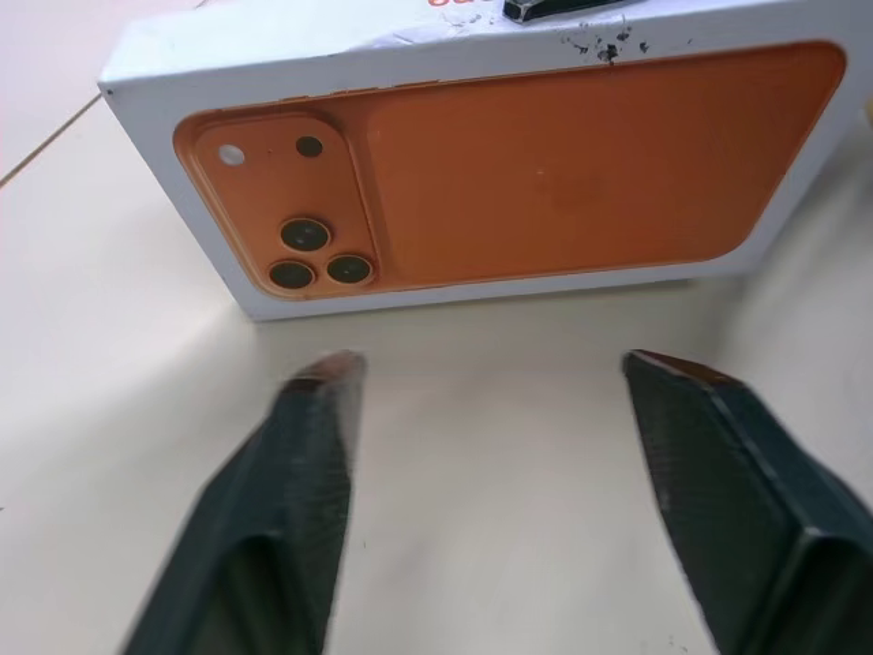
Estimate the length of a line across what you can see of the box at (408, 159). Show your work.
Actual span ≈ 18.4 cm
Opposite edges: (145, 159), (824, 159)
Span in pixels = 824 − 145 = 679 px
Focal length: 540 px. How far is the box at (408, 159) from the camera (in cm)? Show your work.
Distance = focal length × actual span ÷ span in pixels = 540 × 18.4 ÷ 679 = 14.6 cm
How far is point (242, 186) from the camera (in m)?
0.15
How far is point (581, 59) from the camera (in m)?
0.12
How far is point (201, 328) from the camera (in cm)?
19.8
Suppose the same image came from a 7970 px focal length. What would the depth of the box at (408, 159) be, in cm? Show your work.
Distance = focal length × actual span ÷ span in pixels = 7970 × 18.4 ÷ 679 = 216.0 cm
